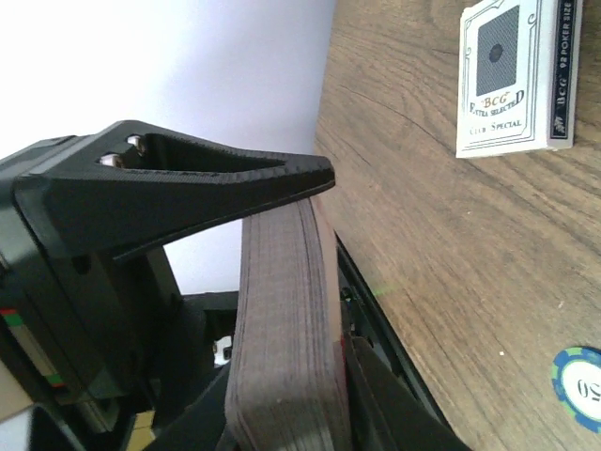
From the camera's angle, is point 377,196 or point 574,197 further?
point 377,196

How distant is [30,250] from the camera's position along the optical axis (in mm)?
82

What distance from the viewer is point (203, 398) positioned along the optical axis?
61 mm

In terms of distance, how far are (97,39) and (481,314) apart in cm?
55.6

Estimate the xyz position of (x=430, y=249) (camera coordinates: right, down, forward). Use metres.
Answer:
(0.108, 0.020, 0.300)

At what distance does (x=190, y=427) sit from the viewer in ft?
0.175

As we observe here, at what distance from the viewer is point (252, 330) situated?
0.222ft

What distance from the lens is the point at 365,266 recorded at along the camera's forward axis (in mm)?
418

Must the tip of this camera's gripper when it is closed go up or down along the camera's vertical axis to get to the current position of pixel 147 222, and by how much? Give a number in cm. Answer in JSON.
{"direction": "up", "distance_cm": 3.5}

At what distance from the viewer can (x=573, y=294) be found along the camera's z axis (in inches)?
7.34

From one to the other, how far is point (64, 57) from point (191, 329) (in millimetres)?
505

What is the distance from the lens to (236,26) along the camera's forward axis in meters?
0.517

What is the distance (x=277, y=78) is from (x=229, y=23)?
102mm

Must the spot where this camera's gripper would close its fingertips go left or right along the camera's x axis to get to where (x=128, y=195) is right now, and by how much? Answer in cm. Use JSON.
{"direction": "left", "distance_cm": 4.2}

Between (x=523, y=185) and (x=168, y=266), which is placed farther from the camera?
(x=523, y=185)

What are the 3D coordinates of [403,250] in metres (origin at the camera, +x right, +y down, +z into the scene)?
(0.097, 0.023, 0.340)

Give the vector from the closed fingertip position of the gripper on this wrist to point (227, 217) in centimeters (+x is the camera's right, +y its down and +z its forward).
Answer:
(-2.1, -3.7, 0.3)

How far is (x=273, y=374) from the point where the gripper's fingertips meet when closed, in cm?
3.8

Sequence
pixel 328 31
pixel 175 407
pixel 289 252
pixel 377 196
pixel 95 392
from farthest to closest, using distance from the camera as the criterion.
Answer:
pixel 328 31 > pixel 377 196 > pixel 175 407 > pixel 95 392 > pixel 289 252

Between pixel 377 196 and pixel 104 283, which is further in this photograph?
pixel 377 196

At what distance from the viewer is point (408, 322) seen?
33.6 centimetres

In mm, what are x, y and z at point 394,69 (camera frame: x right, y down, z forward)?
(90, -146, 342)

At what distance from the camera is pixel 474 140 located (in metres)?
0.223

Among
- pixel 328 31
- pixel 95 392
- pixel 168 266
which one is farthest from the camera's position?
pixel 328 31

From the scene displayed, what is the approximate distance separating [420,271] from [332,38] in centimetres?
33.9

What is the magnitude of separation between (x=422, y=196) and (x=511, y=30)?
0.141m

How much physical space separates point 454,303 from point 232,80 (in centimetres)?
45.4
